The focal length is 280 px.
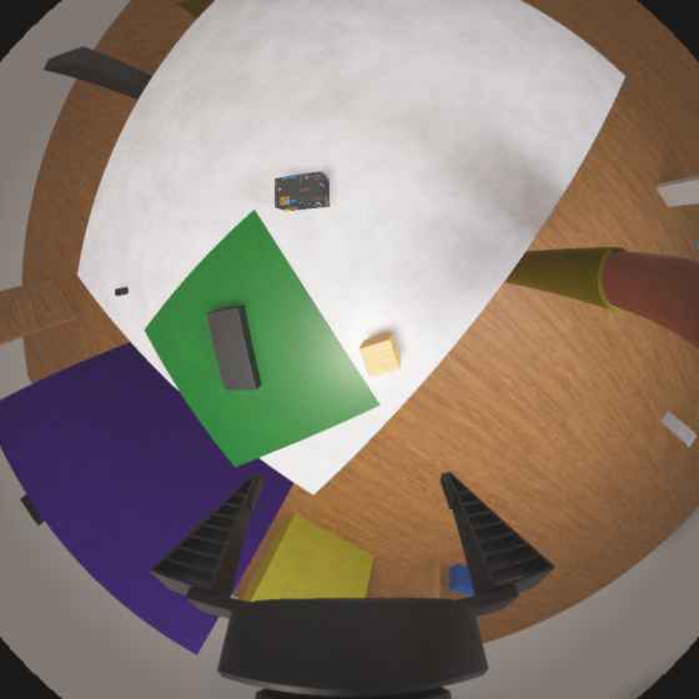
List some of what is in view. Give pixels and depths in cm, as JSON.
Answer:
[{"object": "box", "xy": [302, 191], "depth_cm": 29.0}, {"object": "cube", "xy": [380, 355], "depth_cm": 32.8}]

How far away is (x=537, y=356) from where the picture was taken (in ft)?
3.605

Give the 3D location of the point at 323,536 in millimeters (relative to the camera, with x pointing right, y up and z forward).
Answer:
(-179, -1303, 1662)

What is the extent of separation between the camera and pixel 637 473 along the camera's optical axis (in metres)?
1.105

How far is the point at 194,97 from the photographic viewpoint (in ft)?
0.977

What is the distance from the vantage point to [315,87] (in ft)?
0.893

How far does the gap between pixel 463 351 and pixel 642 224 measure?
1240 mm

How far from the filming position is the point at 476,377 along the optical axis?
3.910 feet

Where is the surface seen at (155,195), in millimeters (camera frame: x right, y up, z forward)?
(-347, 276, 366)

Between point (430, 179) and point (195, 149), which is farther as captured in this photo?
point (195, 149)

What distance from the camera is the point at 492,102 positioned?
0.234m

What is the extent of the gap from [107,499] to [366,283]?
2.485 ft

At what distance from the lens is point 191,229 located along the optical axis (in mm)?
371

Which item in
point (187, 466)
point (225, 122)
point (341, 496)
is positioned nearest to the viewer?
point (225, 122)

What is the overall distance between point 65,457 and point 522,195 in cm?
105.7

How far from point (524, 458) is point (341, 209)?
1.553m

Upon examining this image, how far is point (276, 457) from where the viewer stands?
46.5cm

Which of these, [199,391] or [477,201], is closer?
[477,201]
